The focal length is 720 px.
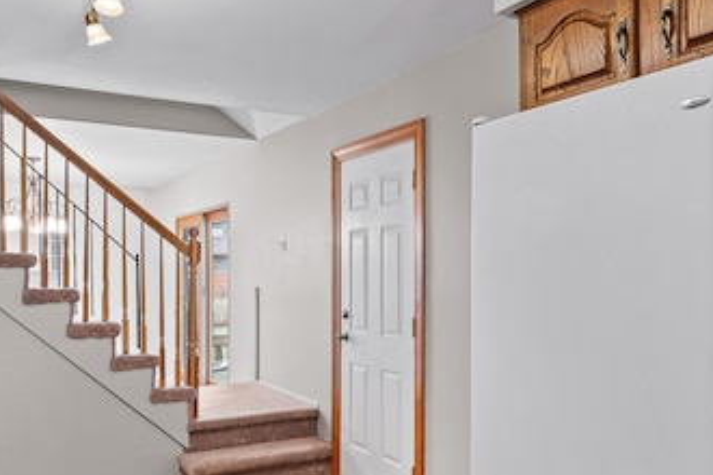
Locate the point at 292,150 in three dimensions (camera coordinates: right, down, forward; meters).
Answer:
(-0.44, -0.59, 5.01)

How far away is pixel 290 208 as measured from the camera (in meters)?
5.02

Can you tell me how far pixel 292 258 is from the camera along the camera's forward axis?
498 centimetres

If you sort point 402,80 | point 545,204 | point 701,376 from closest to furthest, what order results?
1. point 701,376
2. point 545,204
3. point 402,80

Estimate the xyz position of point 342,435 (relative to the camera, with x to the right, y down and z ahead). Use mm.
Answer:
(-86, 1218, 4315)

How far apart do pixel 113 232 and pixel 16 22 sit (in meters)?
4.98

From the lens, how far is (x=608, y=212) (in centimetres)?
159

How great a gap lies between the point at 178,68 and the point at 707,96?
2.85 meters

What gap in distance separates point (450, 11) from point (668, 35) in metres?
1.30

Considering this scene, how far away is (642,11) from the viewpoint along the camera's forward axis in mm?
1863

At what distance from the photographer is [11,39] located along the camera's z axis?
3.31 m

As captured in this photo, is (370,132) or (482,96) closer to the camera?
(482,96)

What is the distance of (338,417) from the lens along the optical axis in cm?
434

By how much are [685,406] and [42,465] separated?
3419 mm

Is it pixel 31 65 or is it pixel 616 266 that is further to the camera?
pixel 31 65

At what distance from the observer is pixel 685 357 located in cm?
140

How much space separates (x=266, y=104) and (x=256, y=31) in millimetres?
1289

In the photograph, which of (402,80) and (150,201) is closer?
(402,80)

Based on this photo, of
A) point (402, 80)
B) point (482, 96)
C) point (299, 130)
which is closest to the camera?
point (482, 96)

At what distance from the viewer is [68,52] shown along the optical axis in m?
3.52

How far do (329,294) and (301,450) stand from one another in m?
0.97

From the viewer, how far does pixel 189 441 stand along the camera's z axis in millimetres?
4158

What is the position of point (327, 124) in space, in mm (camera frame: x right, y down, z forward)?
(-182, -703, 4568)
